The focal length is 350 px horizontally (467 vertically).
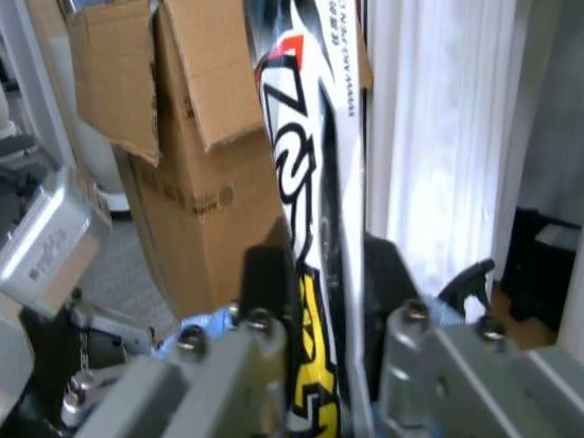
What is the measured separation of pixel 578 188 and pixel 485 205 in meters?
0.453

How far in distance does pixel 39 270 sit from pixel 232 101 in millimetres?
372

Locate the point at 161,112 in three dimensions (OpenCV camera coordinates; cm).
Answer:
(-20.1, -12.3, 51.9)

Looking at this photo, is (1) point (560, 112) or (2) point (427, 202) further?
(1) point (560, 112)

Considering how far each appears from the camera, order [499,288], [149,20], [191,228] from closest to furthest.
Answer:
[149,20]
[191,228]
[499,288]

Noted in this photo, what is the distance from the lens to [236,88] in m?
0.480

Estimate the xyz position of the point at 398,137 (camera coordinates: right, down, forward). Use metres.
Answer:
(0.172, -0.099, 0.564)

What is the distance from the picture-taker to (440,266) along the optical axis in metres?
0.614

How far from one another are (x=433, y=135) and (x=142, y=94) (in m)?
0.453

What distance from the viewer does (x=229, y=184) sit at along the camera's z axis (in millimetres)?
569

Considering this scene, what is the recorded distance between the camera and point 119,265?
1.051m

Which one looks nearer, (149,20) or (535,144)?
(149,20)

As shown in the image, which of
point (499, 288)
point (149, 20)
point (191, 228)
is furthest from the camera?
point (499, 288)

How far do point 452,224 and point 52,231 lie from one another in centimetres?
58.6

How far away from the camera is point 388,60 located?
0.562 meters

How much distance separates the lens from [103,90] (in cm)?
60.9

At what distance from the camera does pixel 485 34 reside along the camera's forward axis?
491mm

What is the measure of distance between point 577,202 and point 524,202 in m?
0.105

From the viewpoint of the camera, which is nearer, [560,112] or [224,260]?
[224,260]

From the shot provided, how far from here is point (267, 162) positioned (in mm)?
603

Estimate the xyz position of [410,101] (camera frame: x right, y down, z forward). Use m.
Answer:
(0.185, -0.139, 0.549)

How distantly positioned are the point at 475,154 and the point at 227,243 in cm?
41.4

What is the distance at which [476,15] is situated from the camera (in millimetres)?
488
